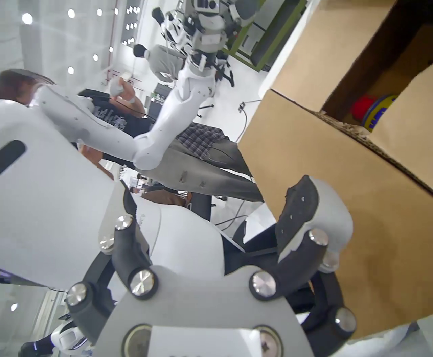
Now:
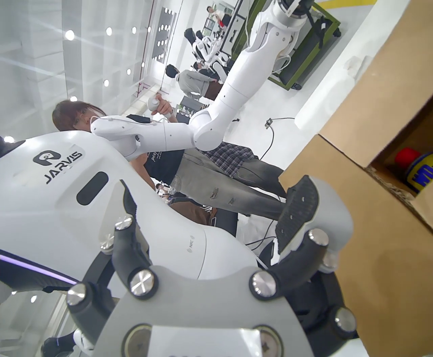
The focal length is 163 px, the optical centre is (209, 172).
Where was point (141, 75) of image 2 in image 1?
[110, 61]
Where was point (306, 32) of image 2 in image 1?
[275, 12]
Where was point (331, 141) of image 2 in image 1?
[282, 92]
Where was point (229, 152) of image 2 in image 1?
[199, 133]
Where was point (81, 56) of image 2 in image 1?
[40, 41]
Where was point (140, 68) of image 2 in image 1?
[108, 53]
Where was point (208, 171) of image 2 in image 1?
[175, 153]
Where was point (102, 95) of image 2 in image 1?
[67, 84]
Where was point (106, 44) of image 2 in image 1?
[68, 29]
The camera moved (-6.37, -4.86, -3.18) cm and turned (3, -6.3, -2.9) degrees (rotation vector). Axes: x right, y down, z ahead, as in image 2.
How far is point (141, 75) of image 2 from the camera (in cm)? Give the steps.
Same point in image 1: (110, 61)
Lens distortion: too large to triangulate
Estimated depth ~ 549.4 cm
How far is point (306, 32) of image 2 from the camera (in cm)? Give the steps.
Same point in image 1: (275, 12)
Lens distortion: too large to triangulate
Estimated depth ~ 135.6 cm
